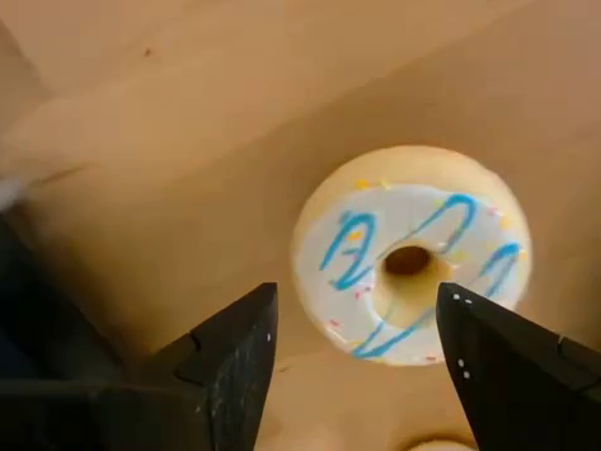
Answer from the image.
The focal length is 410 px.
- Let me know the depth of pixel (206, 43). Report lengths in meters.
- About 0.141 meters.
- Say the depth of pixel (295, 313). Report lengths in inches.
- Depth: 7.4 inches.
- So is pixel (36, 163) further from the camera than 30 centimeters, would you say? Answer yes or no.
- No
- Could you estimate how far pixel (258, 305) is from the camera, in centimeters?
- Pixel (258, 305) sits about 8.6 centimeters away.
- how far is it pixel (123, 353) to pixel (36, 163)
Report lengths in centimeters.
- 9.8 centimeters or so.
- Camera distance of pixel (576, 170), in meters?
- 0.152 meters, roughly.
